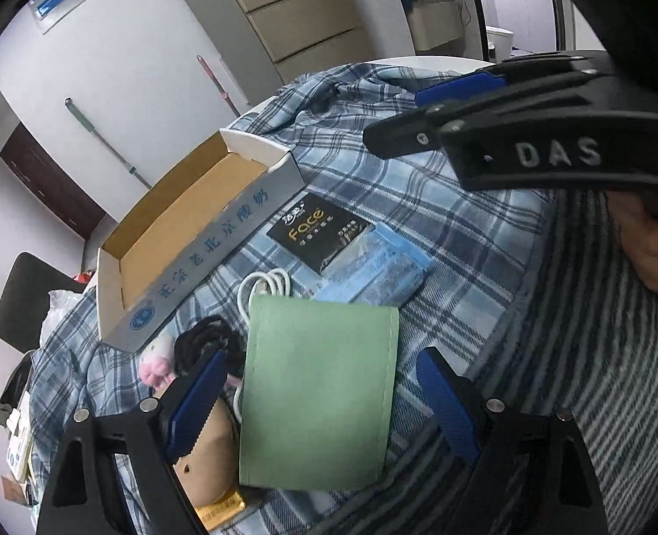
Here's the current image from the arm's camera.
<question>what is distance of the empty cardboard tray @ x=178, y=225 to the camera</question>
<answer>281 millimetres.</answer>
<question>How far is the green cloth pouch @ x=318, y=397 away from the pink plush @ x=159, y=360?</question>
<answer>130 millimetres.</answer>
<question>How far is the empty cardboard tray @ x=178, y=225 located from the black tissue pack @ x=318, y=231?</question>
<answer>197 millimetres.</answer>
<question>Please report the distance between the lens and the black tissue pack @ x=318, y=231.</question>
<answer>187 millimetres.</answer>
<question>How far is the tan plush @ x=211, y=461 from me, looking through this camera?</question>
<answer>99 millimetres.</answer>
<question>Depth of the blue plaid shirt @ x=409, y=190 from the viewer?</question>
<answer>187 millimetres.</answer>
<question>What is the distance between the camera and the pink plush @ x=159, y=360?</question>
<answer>159 millimetres.</answer>
